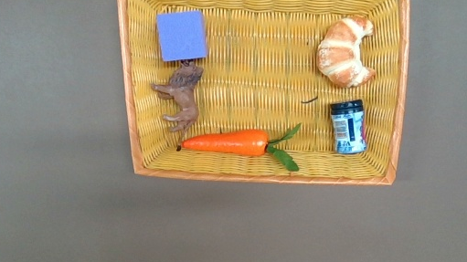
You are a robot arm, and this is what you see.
Is it a mistake to think the basket at (x=269, y=21) is smaller in real life than the purple foam cube at (x=181, y=30)?
yes

Which one would leave less free room on a small plate if set down on it, the purple foam cube at (x=181, y=30) or the basket at (x=269, y=21)?
the basket

